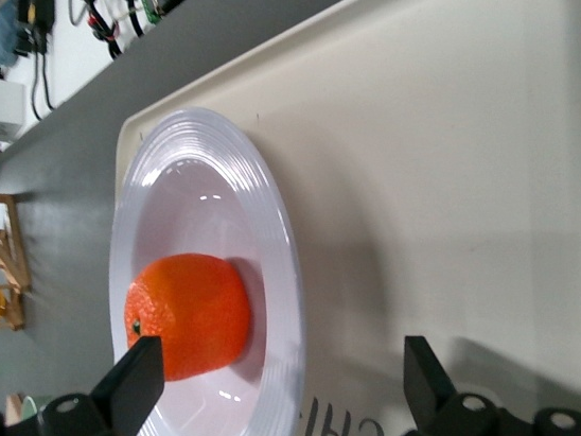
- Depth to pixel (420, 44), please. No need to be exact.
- Around 6 in.
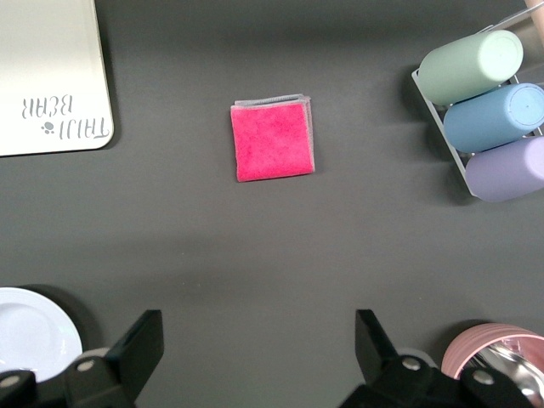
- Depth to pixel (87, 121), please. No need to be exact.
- Around 20 in.
